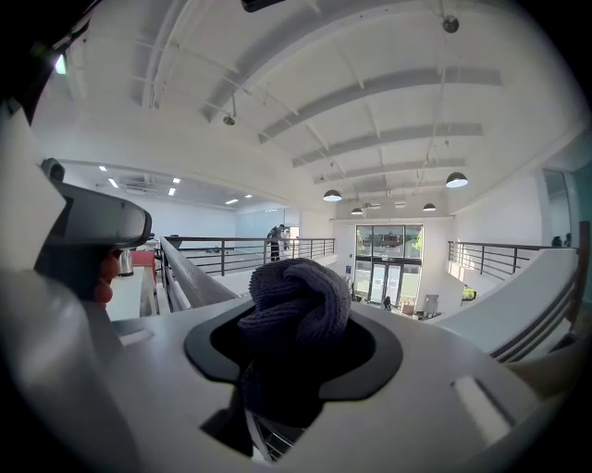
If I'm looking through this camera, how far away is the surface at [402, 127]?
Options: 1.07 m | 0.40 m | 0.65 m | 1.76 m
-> 1.76 m
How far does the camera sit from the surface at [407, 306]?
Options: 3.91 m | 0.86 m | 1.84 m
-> 3.91 m
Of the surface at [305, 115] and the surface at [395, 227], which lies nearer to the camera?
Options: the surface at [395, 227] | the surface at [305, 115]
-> the surface at [305, 115]
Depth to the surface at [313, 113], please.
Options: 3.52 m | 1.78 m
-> 1.78 m
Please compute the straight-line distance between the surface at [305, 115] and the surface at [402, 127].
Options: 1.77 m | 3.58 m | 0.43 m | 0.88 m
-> 1.77 m
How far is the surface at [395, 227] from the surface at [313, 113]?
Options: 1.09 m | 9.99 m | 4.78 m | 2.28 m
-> 4.78 m
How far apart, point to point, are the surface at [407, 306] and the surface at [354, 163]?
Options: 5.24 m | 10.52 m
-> 5.24 m
